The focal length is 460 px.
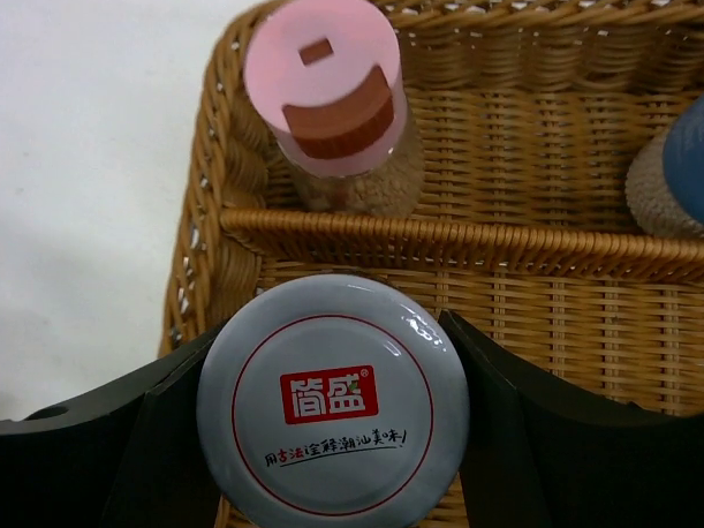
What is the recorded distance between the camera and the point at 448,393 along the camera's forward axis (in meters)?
0.097

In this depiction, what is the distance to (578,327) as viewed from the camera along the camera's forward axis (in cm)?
20.7

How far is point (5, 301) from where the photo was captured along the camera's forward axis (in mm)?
275

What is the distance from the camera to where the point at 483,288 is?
8.53 inches

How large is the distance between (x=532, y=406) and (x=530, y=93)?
0.657 feet

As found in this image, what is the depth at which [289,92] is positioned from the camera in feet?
0.431

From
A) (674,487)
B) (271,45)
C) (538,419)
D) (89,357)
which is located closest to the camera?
(674,487)

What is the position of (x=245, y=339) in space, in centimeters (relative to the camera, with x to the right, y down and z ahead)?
(-2.3, 1.6, 9.9)

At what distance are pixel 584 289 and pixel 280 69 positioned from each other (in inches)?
6.52

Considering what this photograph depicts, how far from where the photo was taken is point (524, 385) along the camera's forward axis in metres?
0.084

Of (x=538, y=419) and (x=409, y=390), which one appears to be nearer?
(x=538, y=419)

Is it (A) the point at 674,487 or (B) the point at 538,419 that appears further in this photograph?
(B) the point at 538,419

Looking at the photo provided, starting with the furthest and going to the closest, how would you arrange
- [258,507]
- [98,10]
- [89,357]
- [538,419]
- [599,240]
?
1. [98,10]
2. [89,357]
3. [599,240]
4. [258,507]
5. [538,419]

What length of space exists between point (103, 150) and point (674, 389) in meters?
0.332

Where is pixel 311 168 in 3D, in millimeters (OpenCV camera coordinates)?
(-13, -32, 152)

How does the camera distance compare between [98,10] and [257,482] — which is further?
[98,10]

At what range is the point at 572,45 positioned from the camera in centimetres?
19.5

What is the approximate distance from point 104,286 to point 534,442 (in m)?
0.261

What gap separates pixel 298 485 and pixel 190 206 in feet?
0.436

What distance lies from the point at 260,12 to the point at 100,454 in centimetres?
19.5

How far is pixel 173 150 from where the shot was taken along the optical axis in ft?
0.886

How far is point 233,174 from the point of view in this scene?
8.06 inches

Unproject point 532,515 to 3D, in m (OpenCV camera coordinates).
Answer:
(0.028, 0.039, 0.070)
